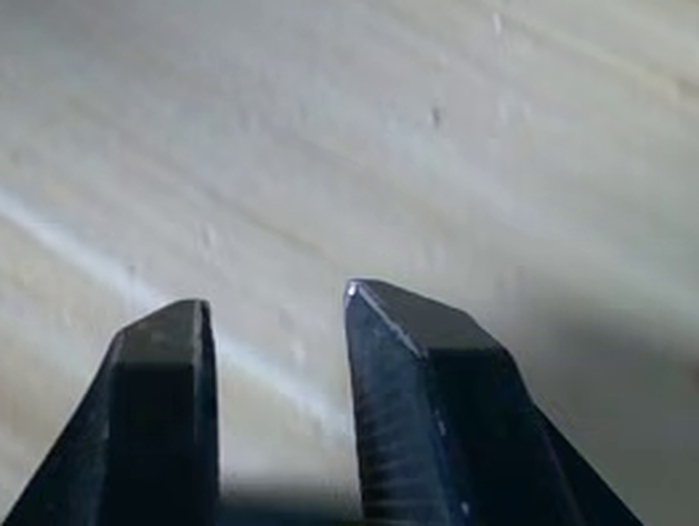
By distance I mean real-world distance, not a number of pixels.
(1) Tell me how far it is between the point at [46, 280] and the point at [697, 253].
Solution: About 0.095 meters.
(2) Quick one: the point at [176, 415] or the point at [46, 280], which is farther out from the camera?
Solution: The point at [46, 280].
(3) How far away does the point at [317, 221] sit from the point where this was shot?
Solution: About 0.158 meters.
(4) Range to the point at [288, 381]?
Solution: About 0.147 meters.
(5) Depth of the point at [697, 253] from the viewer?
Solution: About 0.162 meters.
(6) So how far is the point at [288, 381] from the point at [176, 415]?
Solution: About 0.073 meters.
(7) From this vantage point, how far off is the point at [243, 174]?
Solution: About 0.160 meters.
